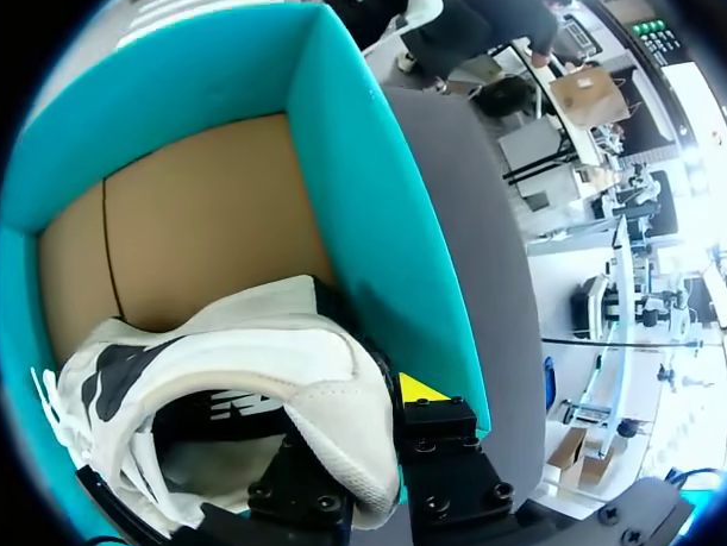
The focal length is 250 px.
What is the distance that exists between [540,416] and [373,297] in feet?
1.647

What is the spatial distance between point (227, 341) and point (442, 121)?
382 mm

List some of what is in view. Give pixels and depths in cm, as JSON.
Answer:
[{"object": "white shoe", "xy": [259, 346], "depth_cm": 7.6}, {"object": "shoebox", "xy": [365, 193], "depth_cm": 13.6}]

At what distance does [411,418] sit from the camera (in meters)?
0.073

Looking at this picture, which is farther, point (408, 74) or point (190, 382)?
point (408, 74)

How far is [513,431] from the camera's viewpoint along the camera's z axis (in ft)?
1.052

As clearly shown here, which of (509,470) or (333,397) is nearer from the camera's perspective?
(333,397)

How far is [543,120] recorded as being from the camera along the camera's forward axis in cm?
120.4

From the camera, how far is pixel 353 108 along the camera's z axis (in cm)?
11.5

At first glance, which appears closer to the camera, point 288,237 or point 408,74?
point 288,237

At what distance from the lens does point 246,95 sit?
6.48 inches

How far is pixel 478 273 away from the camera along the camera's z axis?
307 millimetres

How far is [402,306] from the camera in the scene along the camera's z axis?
14.3cm

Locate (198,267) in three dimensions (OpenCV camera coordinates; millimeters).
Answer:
(-139, -6, 178)

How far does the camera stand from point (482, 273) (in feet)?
1.018

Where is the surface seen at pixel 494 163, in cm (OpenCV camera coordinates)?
(21.6, -18.8, 35.2)

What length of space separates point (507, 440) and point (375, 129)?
48.7 cm

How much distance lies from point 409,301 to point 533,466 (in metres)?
0.635
